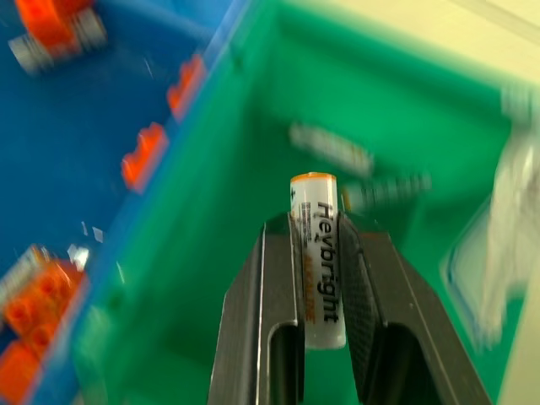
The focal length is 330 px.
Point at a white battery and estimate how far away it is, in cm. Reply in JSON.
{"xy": [317, 252], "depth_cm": 8.8}
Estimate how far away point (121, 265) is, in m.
0.103
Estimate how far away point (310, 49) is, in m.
0.137
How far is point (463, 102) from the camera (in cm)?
12.8
